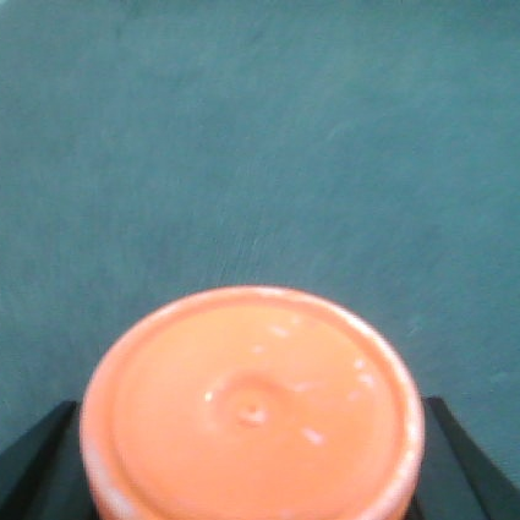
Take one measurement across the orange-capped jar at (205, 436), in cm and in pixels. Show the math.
True size ≈ 4.4 cm
Edges: (81, 436), (422, 436)
Size in the image = 422 - 81 = 341 px
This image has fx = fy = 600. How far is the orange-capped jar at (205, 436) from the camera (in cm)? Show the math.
Distance from the camera = focal length × true size / size in the image = 600 × 4.4 / 341 = 7.7 cm
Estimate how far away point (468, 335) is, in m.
0.26
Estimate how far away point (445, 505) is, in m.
0.08
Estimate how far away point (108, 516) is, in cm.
7.3
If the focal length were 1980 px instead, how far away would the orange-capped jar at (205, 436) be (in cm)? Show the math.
Distance from the camera = focal length × true size / size in the image = 1980 × 4.4 / 341 = 25.5 cm
